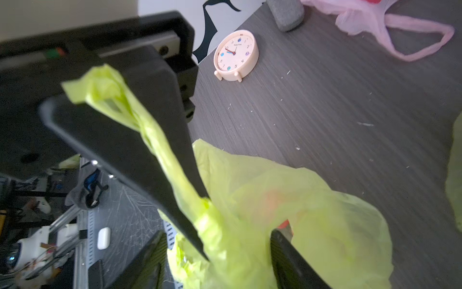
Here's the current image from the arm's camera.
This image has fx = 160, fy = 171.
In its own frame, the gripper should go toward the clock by 3.4 centimetres to the right and 10.3 centimetres up.
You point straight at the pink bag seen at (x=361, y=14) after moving 26.3 centimetres to the right and 15.9 centimetres up.
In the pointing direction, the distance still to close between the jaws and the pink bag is 31.9 centimetres.
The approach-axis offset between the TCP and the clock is 43.6 centimetres.
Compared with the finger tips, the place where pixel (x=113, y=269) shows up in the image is lower.
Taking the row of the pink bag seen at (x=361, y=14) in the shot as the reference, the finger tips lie below it.
